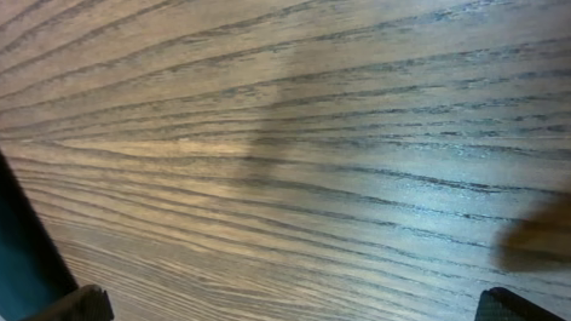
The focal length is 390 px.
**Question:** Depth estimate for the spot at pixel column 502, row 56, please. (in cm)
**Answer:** 7.5 centimeters

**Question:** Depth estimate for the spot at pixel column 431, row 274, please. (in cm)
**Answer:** 11.3 centimeters

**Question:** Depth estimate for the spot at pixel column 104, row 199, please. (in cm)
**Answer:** 19.2 centimeters

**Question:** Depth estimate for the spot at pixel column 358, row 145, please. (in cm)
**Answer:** 10.2 centimeters

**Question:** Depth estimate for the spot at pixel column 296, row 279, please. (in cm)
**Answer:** 14.7 centimeters

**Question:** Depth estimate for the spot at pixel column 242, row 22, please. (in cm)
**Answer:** 10.0 centimeters

